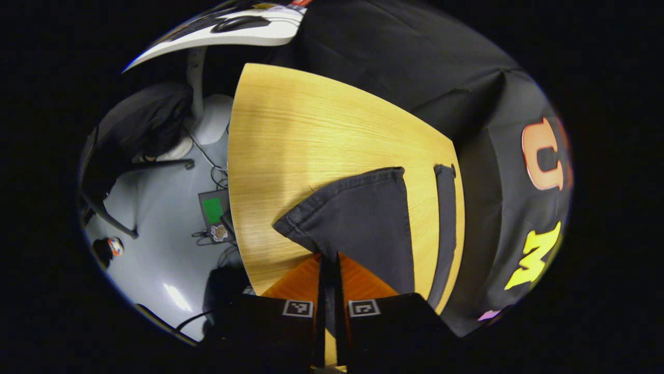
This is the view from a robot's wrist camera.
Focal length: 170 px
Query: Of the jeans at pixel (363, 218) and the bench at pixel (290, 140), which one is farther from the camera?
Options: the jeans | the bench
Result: the jeans
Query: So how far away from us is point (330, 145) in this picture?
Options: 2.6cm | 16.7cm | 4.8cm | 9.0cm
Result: 16.7cm
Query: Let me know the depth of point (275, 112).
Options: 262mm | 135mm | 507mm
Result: 135mm
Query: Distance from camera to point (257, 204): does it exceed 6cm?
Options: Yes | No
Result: Yes
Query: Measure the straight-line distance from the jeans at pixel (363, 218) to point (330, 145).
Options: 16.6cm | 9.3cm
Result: 9.3cm
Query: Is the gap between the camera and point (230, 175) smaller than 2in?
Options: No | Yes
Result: No
